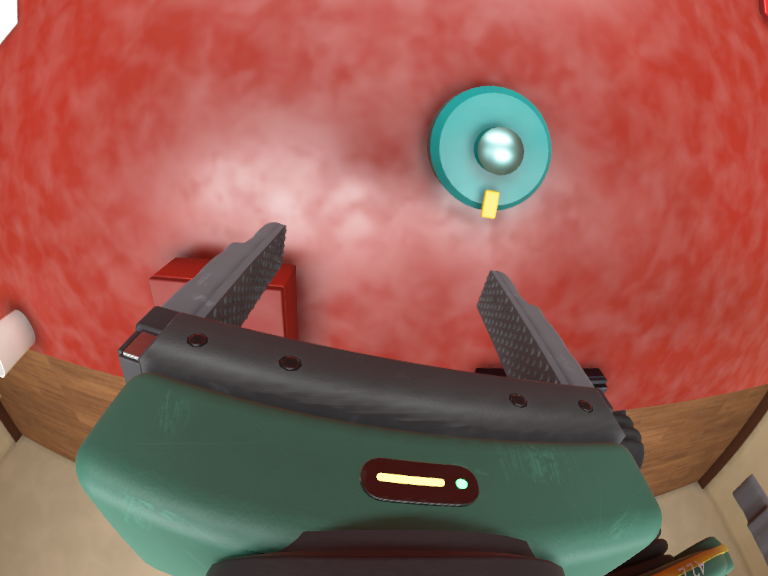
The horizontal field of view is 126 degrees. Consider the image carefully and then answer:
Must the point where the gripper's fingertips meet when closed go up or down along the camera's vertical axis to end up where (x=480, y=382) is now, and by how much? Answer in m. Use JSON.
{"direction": "down", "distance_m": 0.033}

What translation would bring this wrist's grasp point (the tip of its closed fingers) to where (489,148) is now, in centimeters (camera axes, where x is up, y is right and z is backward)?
(8.6, 7.3, -3.9)

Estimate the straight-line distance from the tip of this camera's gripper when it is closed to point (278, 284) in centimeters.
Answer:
12.5

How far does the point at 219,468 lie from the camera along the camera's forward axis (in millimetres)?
42

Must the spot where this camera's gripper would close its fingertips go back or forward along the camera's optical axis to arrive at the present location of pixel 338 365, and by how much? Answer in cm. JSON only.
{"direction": "back", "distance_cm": 11.5}

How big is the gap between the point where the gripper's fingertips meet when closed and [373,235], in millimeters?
121

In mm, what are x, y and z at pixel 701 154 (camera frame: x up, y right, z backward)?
(146, 347, -250)

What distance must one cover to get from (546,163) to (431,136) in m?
0.094

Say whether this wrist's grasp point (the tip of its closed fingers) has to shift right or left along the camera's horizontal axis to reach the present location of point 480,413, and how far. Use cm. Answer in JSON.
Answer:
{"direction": "right", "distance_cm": 1.9}

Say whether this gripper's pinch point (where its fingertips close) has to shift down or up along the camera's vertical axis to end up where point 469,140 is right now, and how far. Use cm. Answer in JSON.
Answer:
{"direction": "up", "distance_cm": 9.8}

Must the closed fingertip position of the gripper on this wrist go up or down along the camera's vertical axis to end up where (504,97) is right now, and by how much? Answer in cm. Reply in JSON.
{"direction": "up", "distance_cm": 12.9}

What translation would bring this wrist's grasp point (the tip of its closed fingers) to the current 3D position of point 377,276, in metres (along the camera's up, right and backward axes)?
(-0.001, -0.007, -0.133)

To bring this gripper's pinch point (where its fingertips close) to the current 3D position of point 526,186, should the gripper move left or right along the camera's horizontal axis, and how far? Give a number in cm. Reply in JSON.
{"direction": "right", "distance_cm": 11.1}

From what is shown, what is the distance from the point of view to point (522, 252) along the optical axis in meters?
0.307

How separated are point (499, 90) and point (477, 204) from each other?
91mm

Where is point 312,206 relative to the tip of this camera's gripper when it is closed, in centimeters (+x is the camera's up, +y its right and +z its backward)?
(5.8, -6.2, -10.4)

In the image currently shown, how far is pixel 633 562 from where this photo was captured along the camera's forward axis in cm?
31.6

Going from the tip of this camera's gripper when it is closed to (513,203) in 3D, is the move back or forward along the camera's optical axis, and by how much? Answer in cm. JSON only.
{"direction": "forward", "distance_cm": 7.5}

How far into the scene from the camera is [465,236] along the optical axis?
30.1cm

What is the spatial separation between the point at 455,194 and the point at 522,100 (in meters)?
0.092
